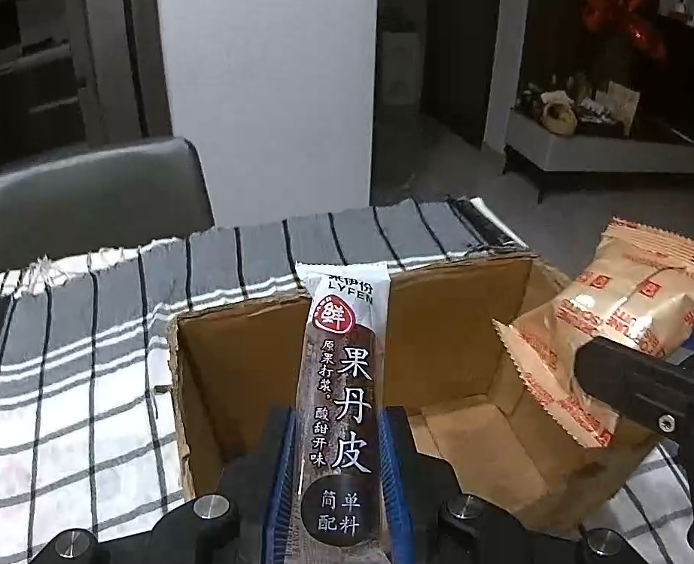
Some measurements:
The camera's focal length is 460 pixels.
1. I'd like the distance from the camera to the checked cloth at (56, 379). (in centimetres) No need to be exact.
38
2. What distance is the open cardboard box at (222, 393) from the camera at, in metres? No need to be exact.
0.27
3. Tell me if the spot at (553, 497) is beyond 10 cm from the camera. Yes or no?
Yes
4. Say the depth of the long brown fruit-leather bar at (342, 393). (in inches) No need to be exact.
5
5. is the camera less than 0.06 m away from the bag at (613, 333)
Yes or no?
No
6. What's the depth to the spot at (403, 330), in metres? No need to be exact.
0.29
